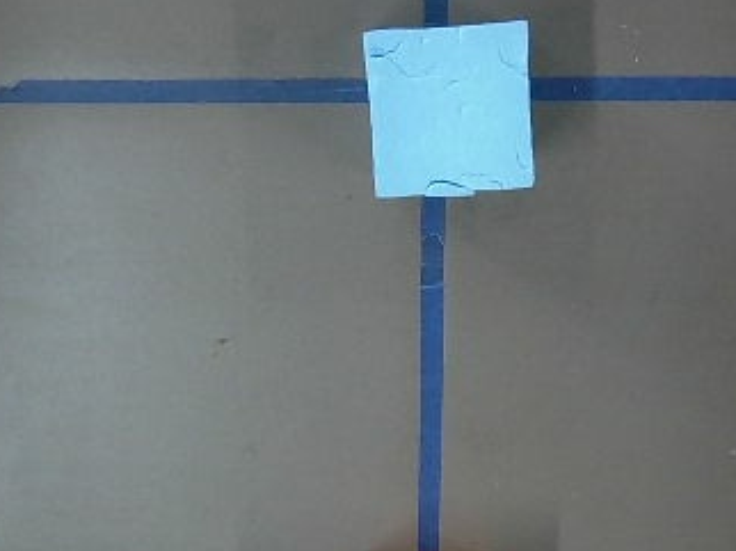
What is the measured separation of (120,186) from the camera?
1.513 feet

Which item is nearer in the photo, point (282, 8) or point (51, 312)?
point (282, 8)

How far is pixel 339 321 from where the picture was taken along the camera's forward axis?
472 millimetres

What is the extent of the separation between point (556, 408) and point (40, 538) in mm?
250

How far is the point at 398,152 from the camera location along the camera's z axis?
0.395 meters

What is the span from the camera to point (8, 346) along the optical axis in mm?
478

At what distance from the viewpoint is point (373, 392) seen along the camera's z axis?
0.479 meters

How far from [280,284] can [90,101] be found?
111 mm

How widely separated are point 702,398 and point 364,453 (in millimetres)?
155

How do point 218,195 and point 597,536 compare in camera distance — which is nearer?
point 218,195

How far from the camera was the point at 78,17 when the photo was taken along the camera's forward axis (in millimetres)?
445

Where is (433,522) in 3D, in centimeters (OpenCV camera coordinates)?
(3.0, 11.5, 49.3)

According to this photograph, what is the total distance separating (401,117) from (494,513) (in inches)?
7.91

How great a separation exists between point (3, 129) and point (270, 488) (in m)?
0.198

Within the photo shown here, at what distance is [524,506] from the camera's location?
490 mm

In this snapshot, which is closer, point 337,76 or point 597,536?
point 337,76

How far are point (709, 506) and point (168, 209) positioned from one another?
28.1 centimetres

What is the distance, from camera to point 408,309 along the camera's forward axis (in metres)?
0.470

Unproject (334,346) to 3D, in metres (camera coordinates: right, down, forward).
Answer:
(-0.015, 0.032, 0.475)

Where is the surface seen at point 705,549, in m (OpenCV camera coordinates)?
(0.158, 0.128, 0.492)

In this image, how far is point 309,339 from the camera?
1.556 feet
